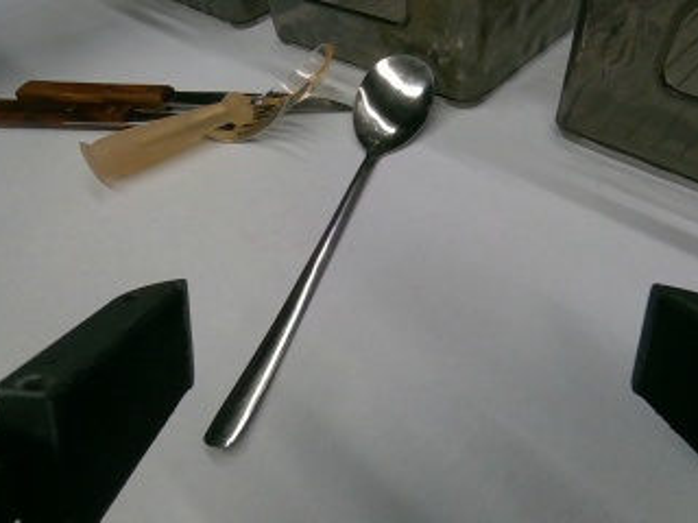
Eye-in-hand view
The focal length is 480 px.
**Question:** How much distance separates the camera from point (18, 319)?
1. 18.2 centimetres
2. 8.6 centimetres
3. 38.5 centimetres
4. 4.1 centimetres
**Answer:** 1

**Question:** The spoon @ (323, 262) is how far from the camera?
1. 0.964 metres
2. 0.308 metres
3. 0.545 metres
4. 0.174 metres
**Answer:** 4

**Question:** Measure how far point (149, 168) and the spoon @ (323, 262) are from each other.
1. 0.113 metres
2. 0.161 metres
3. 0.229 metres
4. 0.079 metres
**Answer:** 1

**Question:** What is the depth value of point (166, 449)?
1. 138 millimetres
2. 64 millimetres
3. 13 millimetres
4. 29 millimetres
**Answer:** 1

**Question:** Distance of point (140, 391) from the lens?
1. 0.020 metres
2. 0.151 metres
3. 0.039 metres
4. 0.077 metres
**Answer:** 4

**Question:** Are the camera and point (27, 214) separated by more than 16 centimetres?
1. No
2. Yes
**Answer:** 2

